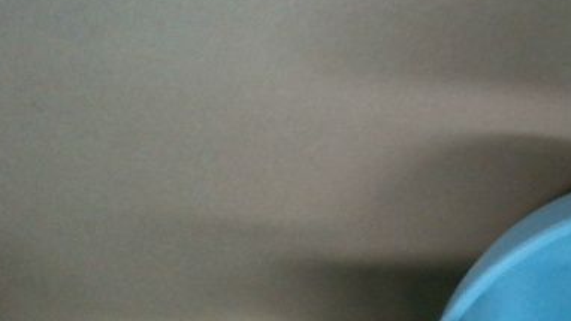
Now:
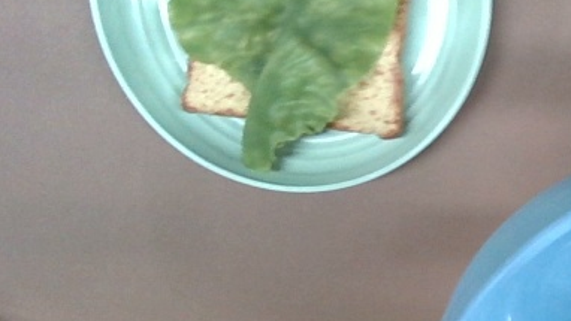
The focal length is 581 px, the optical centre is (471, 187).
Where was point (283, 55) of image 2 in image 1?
out of view
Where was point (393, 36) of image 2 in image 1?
out of view
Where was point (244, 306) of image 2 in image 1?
[160, 141]
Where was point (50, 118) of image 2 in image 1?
out of view
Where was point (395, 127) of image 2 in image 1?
out of view
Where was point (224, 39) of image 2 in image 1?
out of view
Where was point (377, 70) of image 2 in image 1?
out of view
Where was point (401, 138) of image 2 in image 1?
out of view
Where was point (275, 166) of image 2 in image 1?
out of view
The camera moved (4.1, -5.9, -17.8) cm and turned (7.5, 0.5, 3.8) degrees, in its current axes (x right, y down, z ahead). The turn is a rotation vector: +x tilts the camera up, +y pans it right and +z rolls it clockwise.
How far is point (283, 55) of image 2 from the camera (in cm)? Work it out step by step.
Match in image 1: out of view, so can't triangulate
Estimated depth ≈ 28.4 cm
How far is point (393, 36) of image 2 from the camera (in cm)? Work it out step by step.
Match in image 1: out of view, so can't triangulate
Estimated depth ≈ 29.9 cm
